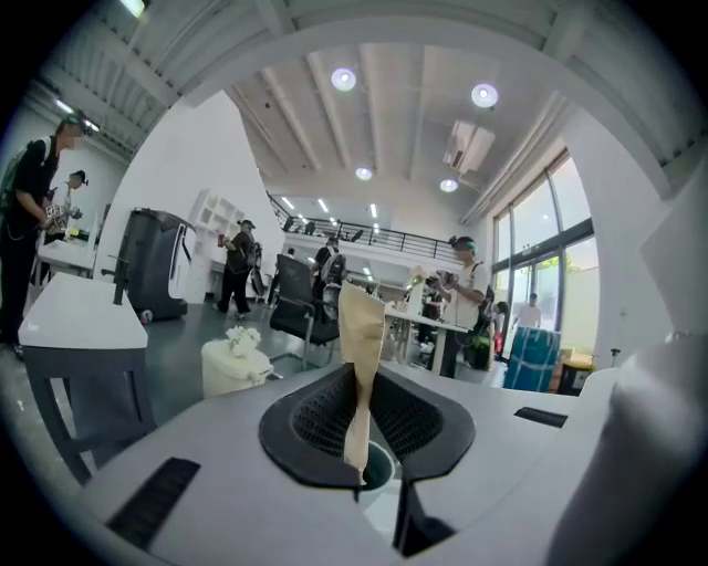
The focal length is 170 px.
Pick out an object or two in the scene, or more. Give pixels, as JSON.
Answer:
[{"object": "cup", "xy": [381, 467]}, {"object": "toothbrush", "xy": [362, 331]}]

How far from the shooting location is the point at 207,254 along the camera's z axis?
2247mm

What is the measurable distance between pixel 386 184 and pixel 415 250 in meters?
2.626

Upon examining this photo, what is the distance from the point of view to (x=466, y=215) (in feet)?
16.046

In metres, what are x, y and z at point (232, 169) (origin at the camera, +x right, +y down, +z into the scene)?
(-2.305, -2.082, 2.320)

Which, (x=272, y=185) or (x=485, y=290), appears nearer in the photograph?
(x=485, y=290)

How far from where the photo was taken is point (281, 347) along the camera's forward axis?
1701 millimetres

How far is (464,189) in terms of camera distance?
15.232 feet

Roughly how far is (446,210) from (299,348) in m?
6.108

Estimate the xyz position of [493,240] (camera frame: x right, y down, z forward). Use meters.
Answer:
(4.156, -1.266, 4.193)

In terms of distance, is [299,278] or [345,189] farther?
[345,189]

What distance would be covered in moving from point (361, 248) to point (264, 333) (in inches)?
167.07

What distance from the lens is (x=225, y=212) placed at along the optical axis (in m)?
2.428

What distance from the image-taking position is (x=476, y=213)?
4571 mm

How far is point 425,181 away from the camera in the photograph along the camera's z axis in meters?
5.167

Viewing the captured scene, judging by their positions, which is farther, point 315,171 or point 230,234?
point 315,171

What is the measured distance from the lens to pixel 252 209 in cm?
312.4
